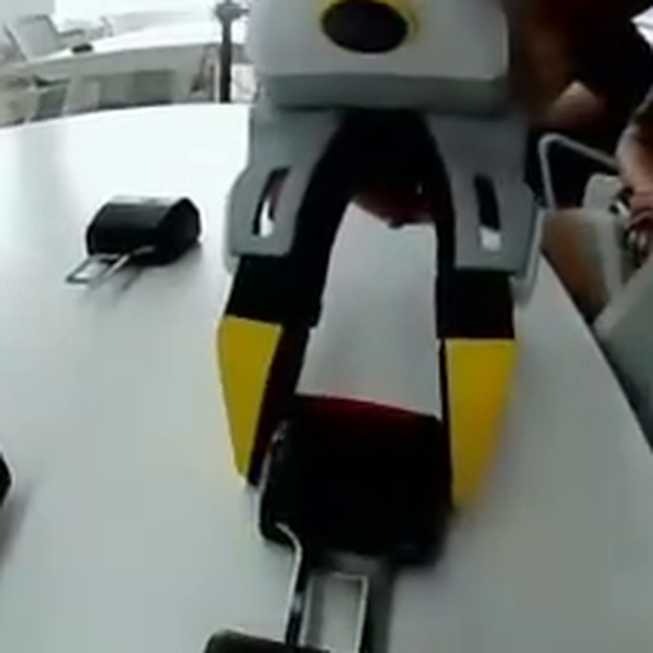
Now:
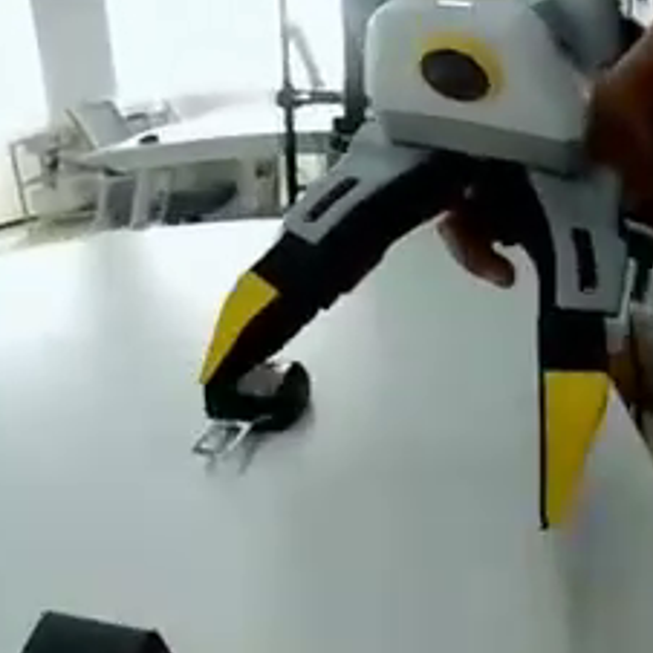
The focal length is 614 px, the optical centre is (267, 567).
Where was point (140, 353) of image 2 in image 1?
[31, 212]
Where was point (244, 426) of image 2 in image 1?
[121, 258]
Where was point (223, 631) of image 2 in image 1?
[71, 445]
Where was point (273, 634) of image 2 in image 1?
[125, 445]
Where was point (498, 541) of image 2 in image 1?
[393, 360]
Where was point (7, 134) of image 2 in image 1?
out of view
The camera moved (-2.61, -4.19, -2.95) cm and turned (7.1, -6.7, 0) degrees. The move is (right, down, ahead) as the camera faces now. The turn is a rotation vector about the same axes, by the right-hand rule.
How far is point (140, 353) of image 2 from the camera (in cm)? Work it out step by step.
In image 1: (31, 212)
Lens distortion: too large to triangulate
Depth ~ 42.1 cm
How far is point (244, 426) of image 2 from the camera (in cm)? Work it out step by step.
In image 1: (121, 258)
Lens distortion: too large to triangulate
Depth ~ 32.9 cm
